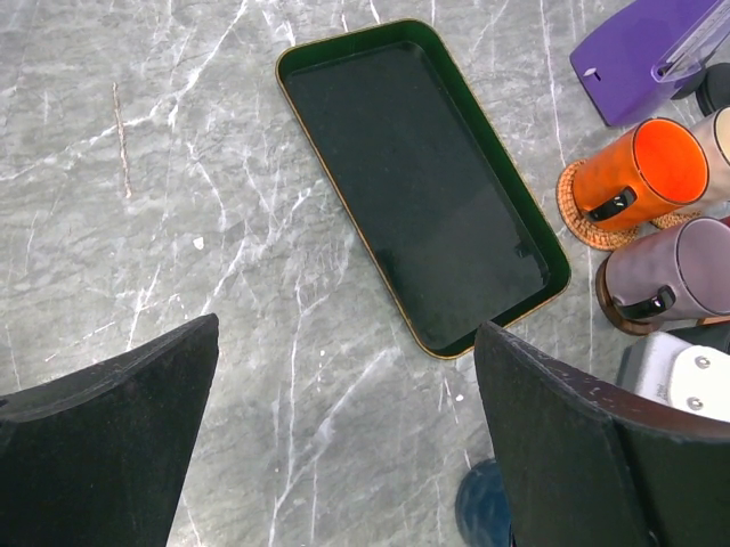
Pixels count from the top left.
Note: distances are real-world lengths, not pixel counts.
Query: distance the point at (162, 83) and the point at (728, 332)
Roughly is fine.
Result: 531 mm
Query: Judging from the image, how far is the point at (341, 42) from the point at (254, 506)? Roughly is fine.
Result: 415 mm
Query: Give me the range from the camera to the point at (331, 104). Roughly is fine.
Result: 427 mm
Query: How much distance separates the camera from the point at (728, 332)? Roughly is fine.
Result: 374 mm
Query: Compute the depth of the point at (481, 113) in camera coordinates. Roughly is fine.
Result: 445 mm
